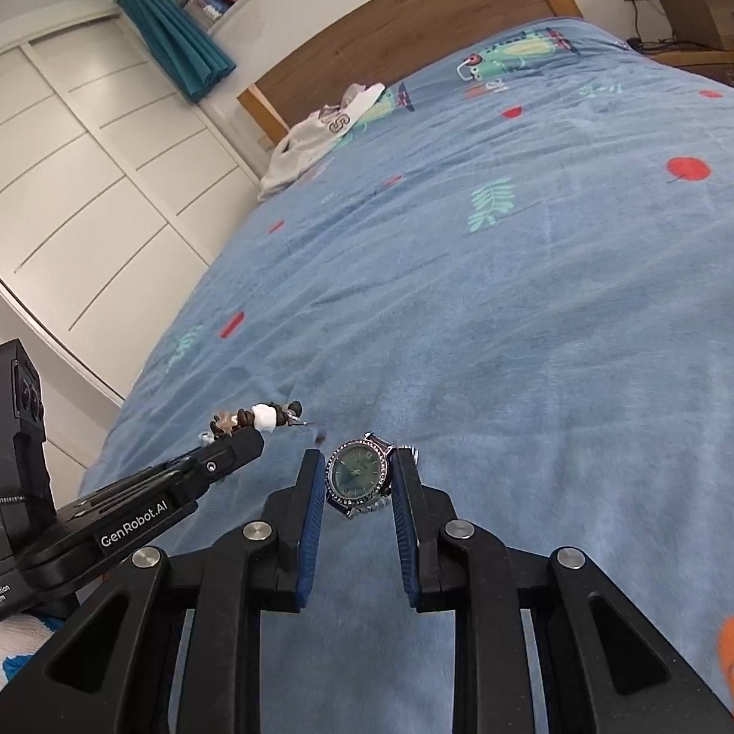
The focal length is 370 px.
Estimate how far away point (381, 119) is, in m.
0.991
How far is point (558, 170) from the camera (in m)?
0.283
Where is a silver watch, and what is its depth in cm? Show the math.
Location: (357, 474)
Opposite edges: (356, 514), (361, 437)
Span in the image = √((361 − 356)² + (514 − 437)²) = 77 px
Physical span ≈ 2.5 cm
Depth = focal length × physical span / span in the image = 370 × 2.5 / 77 = 12.0 cm
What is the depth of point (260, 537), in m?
0.074
